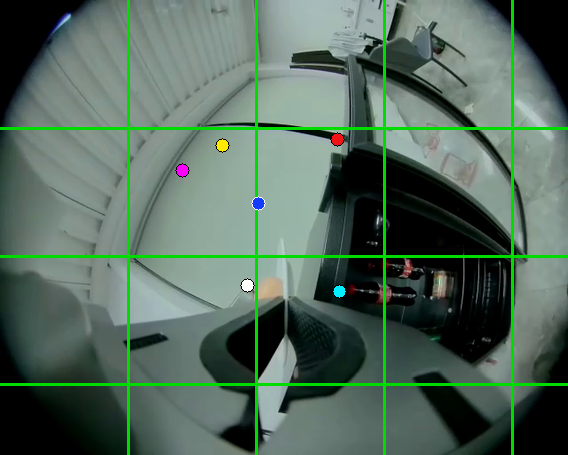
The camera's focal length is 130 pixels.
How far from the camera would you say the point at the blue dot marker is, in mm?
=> About 983 mm.
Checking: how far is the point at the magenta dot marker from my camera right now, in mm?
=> About 1114 mm.
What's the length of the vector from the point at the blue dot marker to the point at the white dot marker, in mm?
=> About 580 mm.
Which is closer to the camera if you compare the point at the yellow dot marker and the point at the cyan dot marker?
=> The point at the cyan dot marker.
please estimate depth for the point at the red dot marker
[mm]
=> About 1232 mm.
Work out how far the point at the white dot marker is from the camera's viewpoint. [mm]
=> About 804 mm.
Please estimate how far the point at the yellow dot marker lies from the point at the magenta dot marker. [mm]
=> About 490 mm.
